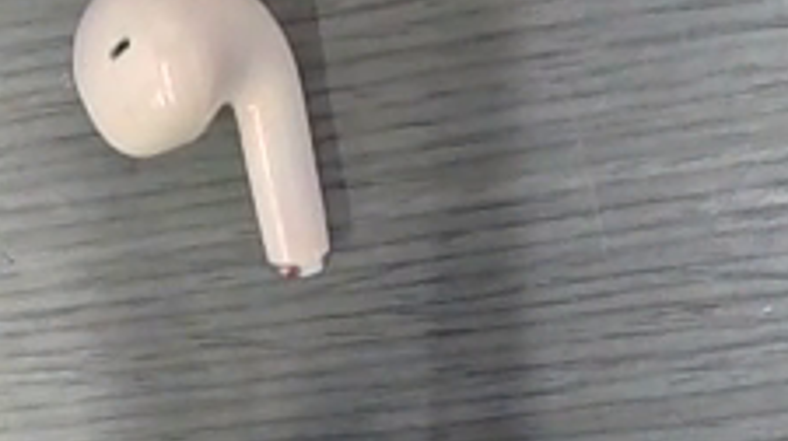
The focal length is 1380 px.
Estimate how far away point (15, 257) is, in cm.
13.7
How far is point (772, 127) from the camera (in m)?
0.123
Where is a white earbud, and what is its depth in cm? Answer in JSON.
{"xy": [180, 43], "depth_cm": 11.3}
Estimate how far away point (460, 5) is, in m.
0.121
